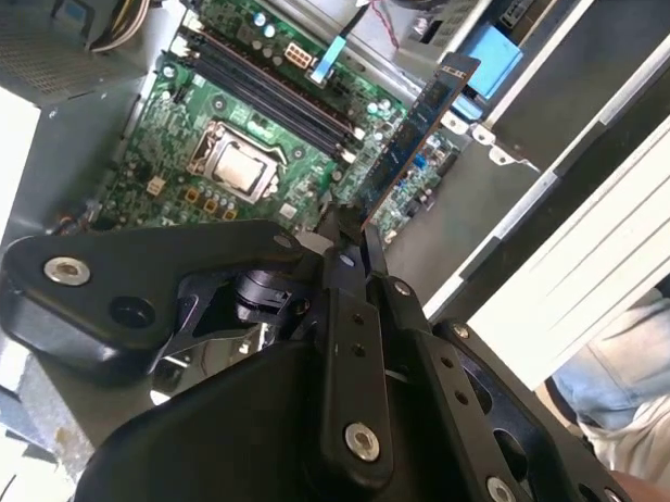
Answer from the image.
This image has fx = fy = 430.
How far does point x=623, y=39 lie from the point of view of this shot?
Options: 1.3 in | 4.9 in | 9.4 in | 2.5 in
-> 9.4 in
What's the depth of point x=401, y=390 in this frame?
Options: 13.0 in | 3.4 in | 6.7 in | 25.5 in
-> 3.4 in
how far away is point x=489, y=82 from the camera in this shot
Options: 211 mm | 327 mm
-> 211 mm
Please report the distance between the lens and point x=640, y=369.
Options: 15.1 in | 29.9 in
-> 29.9 in
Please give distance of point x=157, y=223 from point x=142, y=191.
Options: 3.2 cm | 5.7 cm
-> 3.2 cm
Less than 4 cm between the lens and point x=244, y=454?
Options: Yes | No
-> No
